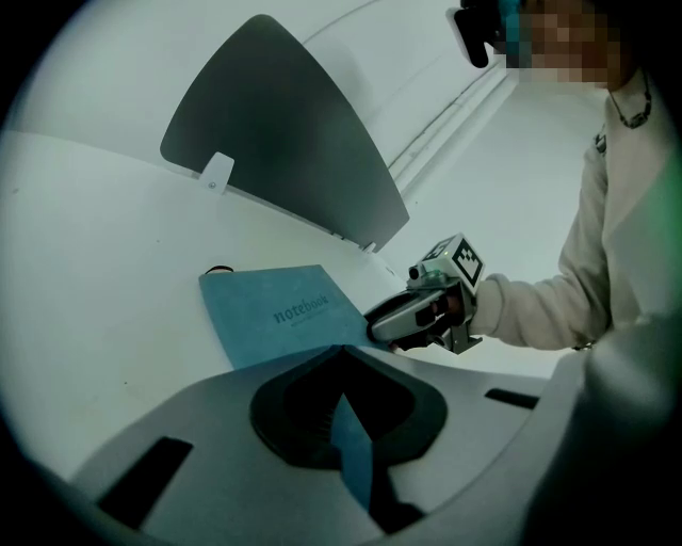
With the point at [205, 242] set to zero depth, the point at [322, 123] sits at eighty-nine millimetres.
The point at [382, 306] has a depth from the camera of two hundred twenty-one millimetres.
The z-distance from the camera to the dark panel near [287, 140] is two hundred fifteen millimetres.
Looking through the camera, the point at [302, 179] is about two hundred ninety millimetres away.
